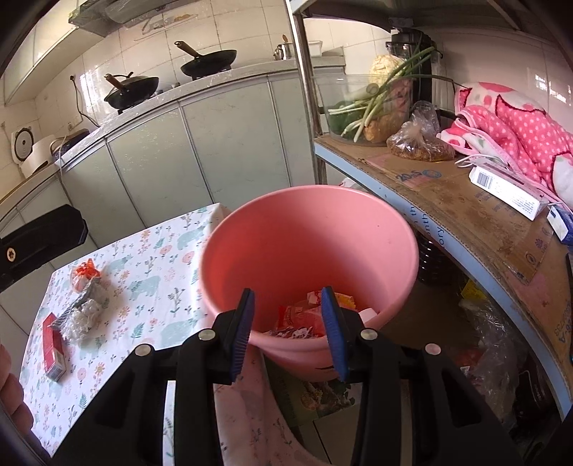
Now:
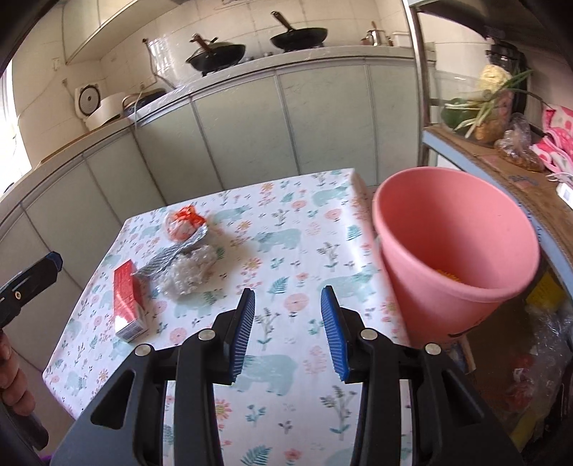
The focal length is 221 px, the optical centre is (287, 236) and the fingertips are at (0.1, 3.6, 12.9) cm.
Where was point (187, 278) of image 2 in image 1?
[79, 327]
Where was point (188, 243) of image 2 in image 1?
[78, 297]
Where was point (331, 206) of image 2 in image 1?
[189, 249]
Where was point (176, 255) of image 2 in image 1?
[72, 308]
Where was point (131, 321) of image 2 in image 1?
[52, 365]
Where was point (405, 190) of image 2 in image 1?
[263, 219]
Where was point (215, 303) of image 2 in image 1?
[101, 347]
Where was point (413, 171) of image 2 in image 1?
[270, 197]
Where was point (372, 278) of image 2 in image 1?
[197, 324]
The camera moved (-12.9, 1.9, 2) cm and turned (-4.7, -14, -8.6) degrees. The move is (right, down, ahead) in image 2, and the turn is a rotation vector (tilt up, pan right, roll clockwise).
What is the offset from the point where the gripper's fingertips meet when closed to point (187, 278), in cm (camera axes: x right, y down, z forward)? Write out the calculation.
Match in image 1: (79, 327)
Lens distortion: too large to triangulate
Depth by eye ~ 22.3 cm
Right of the camera ~ -11.0 cm
Down from the camera ~ 4.6 cm
Offset = (right, down, depth) - fingertips = (-11.0, 4.6, 22.3) - (0.1, 3.6, 12.9) = (-11.1, 1.0, 9.4) cm
Between the fingers? no
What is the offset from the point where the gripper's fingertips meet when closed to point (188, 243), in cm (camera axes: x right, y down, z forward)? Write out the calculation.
Match in image 1: (78, 297)
Lens distortion: too large to triangulate
Depth by eye ~ 25.3 cm
Right of the camera ~ -12.2 cm
Down from the camera ~ 0.8 cm
Offset = (right, down, depth) - fingertips = (-12.2, 0.8, 25.3) - (0.1, 3.6, 12.9) = (-12.3, -2.8, 12.4) cm
Between the fingers? no
